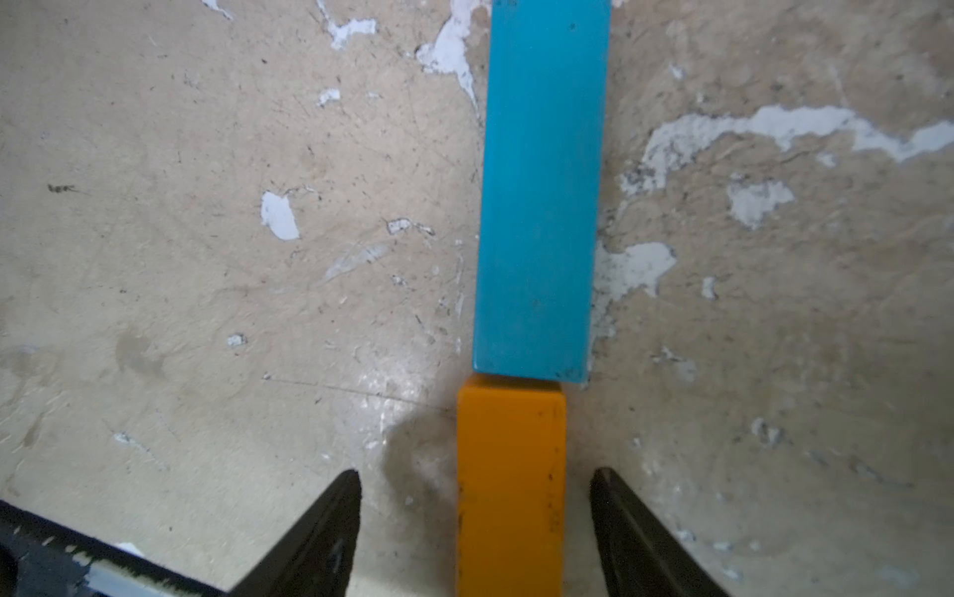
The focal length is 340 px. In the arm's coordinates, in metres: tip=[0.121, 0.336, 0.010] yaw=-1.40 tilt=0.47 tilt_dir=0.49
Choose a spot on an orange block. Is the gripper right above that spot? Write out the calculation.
Orange block: at (511, 492)
Where the gripper would land: (476, 489)
Offset right in the picture ≈ 0.011 m
Offset up in the picture ≈ 0.003 m
Picture right, in the arm's axes = (cos(yaw), sin(yaw)) = (cos(-1.40), sin(-1.40)) = (0.170, -0.985)
Picture up, in the arm's axes = (-sin(yaw), cos(yaw)) = (0.985, 0.170)
Move = offset right × picture right + offset up × picture up = 0.011 × (0.170, -0.985) + 0.003 × (0.985, 0.170) = (0.005, -0.010) m
Target = tip + move = (0.121, 0.336) + (0.005, -0.010) = (0.126, 0.326) m
Length of the move = √(0.005² + (-0.010)²) = 0.011 m
Lined up (within 0.02 m)? 0.011 < 0.02, so yes
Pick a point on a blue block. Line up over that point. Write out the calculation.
Blue block: at (538, 206)
Where the gripper would land: (476, 489)
Offset right in the picture ≈ 0.018 m
Offset up in the picture ≈ 0.072 m
Picture right, in the arm's axes = (cos(yaw), sin(yaw)) = (cos(-1.40), sin(-1.40)) = (0.170, -0.985)
Picture up, in the arm's axes = (-sin(yaw), cos(yaw)) = (0.985, 0.170)
Move = offset right × picture right + offset up × picture up = 0.018 × (0.170, -0.985) + 0.072 × (0.985, 0.170) = (0.074, -0.005) m
Target = tip + move = (0.121, 0.336) + (0.074, -0.005) = (0.195, 0.331) m
Length of the move = √(0.074² + (-0.005)²) = 0.074 m
Lined up before moving (within 0.02 m)? 0.074 ≥ 0.02, so no
